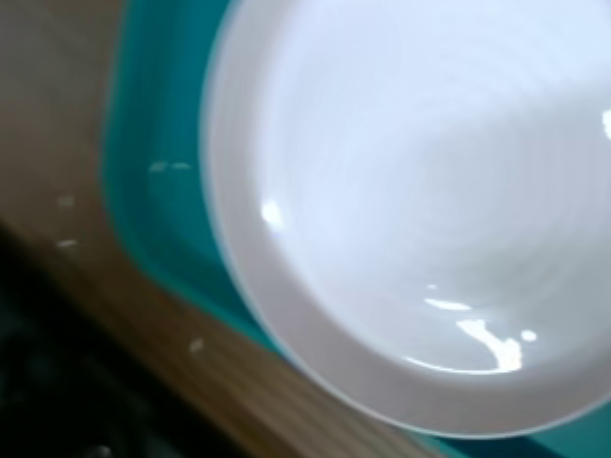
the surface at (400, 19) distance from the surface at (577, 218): 9 cm
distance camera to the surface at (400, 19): 23 cm
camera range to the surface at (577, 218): 20 cm
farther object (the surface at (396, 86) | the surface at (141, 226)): the surface at (141, 226)
